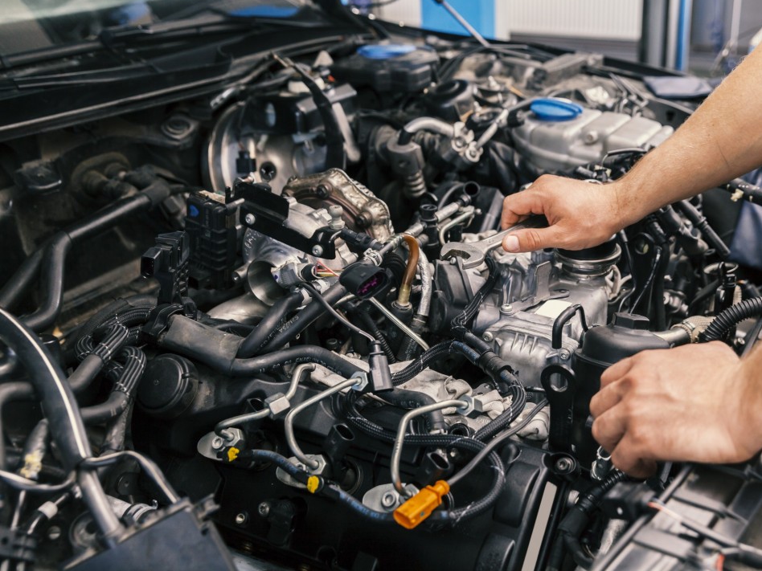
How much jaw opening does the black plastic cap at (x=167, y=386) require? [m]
roughly 0.066 m
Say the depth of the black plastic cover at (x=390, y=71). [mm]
roughly 1994 mm
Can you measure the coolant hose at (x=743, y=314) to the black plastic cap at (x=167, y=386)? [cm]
roughly 67.7 cm
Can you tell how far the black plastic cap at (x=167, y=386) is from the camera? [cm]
roughly 135.2 cm
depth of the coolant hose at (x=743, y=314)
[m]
roughly 1.339 m
